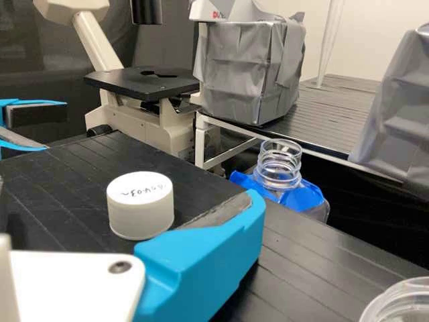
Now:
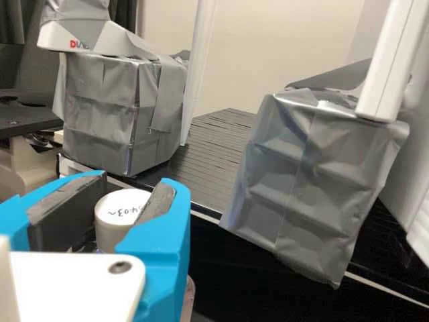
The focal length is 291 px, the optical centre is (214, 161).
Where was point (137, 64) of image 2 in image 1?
[271, 24]
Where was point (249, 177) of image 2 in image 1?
[384, 111]
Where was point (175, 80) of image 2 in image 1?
[297, 38]
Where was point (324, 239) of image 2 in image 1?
out of view
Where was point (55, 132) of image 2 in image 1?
[191, 95]
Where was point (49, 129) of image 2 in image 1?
[187, 93]
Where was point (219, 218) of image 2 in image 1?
[345, 157]
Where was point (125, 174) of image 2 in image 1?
[255, 123]
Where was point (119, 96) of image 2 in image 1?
[253, 54]
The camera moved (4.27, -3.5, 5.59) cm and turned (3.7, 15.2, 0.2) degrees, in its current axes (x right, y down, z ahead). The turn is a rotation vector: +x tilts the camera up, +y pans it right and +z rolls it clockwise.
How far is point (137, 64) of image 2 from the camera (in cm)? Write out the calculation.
In image 1: (271, 24)
Lens distortion: small
Without the rotation = (271, 24) rotated by (-3.7, -15.2, -0.2) degrees = (192, 48)
Disparity in x = 192 − 137 = 55 px
Pixels from centre = 192 − 214 = -22 px
Depth = (focal length × move right − pixels from centre × move ahead) ÷ disparity = (291 × 4.27 − (-22) × 5.59) ÷ 55 = (1242.57 − (-122.98)) ÷ 55 = 1365.55 ÷ 55 = 24.8 cm
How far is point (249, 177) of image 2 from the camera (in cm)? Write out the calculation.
In image 1: (384, 111)
Lens distortion: small
Without the rotation = (384, 111) rotated by (-3.7, -15.2, -0.2) degrees = (291, 134)
Disparity in y = 134 − 177 = -43 px
Pixels from centre = 134 − 161 = -27 px
Depth = (focal length × move down − pixels from centre × move ahead) ÷ disparity = (291 × (-3.5) − (-27) × 5.59) ÷ (-43) = (-1018.5 − (-150.93)) ÷ (-43) = -867.57 ÷ (-43) = 20.2 cm
